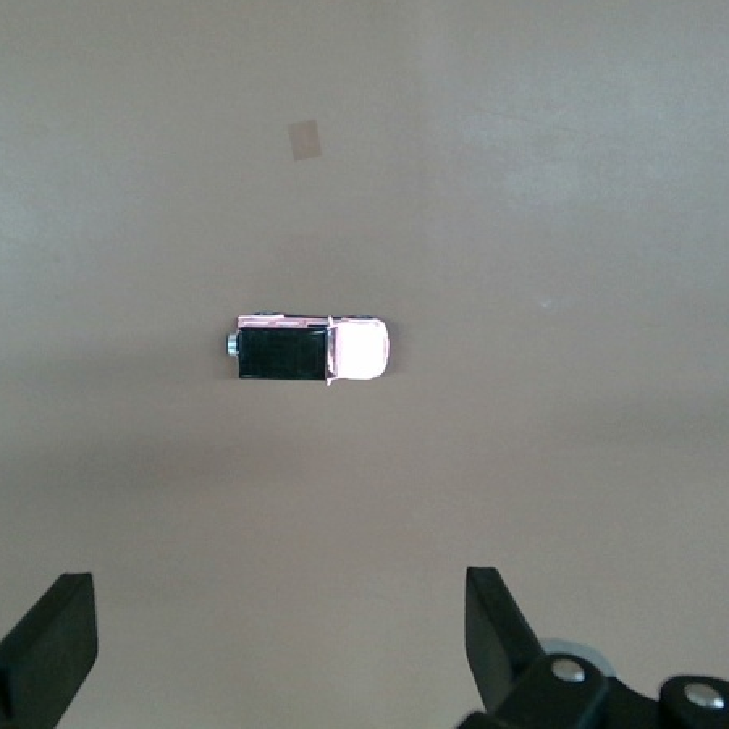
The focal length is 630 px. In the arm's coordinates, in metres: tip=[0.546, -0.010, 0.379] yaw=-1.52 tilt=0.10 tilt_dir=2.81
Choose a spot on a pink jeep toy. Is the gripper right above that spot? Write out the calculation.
Pink jeep toy: at (311, 349)
Going straight down, the gripper lands at: (326, 348)
Error right in the picture ≈ -0.012 m
Error up in the picture ≈ -0.001 m
Picture right, in the arm's axes = (cos(yaw), sin(yaw)) = (cos(-1.52), sin(-1.52)) = (0.051, -0.999)
Picture up, in the arm's axes = (-sin(yaw), cos(yaw)) = (0.999, 0.051)
Move = error right × picture right + error up × picture up = -0.012 × (0.051, -0.999) + (-0.001) × (0.999, 0.051) = (-0.002, 0.012) m
Target = tip + move = (0.546, -0.010) + (-0.002, 0.012) = (0.544, 0.002) m
Distance to move = √((-0.002)² + 0.012²) = 0.012 m
Lined up (within 0.02 m)? 0.012 < 0.02, so yes
